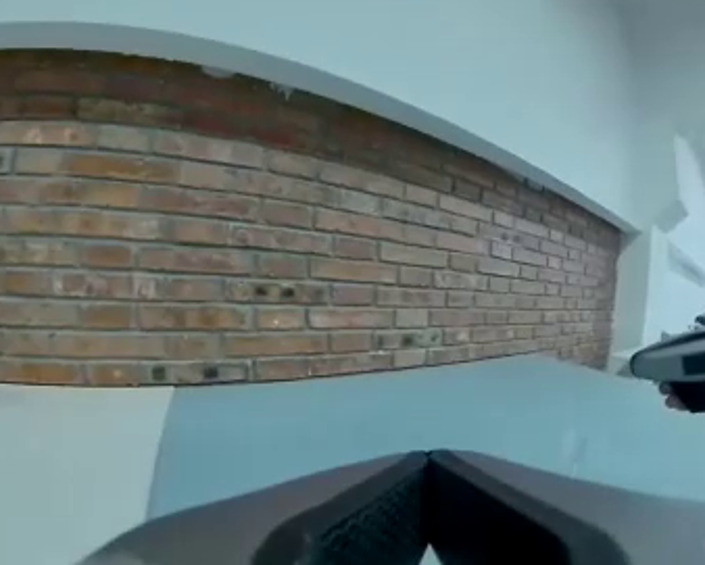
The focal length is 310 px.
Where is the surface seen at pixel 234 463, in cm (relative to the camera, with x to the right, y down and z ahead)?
(-16.3, 23.5, 38.1)

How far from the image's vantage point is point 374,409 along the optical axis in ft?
1.901

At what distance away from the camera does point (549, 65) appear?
843 mm

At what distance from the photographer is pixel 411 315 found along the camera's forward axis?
83.5 centimetres

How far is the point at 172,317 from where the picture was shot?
1.979ft

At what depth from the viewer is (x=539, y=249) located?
1.056 metres

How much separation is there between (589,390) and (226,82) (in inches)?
44.97

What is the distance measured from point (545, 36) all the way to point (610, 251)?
3.759ft

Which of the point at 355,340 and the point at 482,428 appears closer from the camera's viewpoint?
the point at 482,428

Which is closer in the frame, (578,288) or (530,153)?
(530,153)

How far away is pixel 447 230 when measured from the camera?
866 mm

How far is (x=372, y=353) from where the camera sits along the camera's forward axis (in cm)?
79.3

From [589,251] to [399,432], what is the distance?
1346 mm

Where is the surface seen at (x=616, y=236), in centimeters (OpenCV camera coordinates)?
(144.6, -27.6, 136.9)

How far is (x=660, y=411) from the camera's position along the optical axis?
485 mm

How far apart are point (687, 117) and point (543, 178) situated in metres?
1.251

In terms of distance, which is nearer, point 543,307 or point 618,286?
point 543,307

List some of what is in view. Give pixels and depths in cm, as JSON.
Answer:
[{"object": "brick wall", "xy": [157, 228], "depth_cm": 58.1}]
